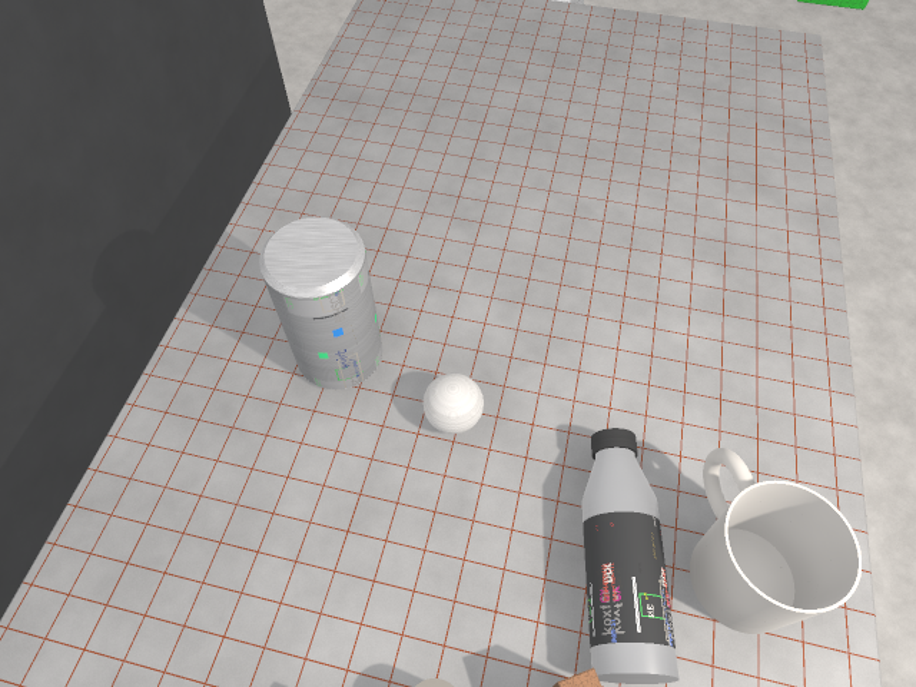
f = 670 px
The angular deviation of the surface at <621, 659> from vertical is 62°.
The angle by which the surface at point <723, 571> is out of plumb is 2°.
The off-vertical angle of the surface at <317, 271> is 90°.
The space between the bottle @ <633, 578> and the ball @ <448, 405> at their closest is 3 in.
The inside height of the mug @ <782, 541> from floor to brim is 3 in.
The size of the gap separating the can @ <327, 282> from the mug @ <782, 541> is 9 in.
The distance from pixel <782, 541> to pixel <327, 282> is 13 in.
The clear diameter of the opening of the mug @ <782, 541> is 3 in.
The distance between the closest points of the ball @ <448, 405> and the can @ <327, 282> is 2 in.
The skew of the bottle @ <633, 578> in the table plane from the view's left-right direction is 88°.
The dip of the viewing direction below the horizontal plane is 57°.
